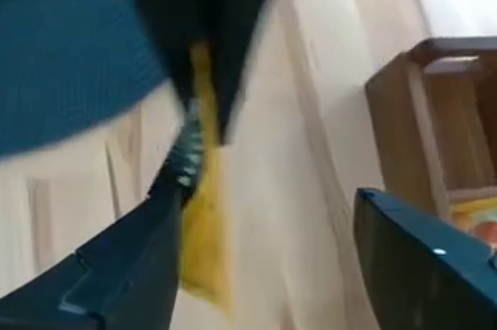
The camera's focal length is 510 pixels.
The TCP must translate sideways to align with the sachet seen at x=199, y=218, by 17mm left.
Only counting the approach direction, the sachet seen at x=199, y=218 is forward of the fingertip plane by 5mm.
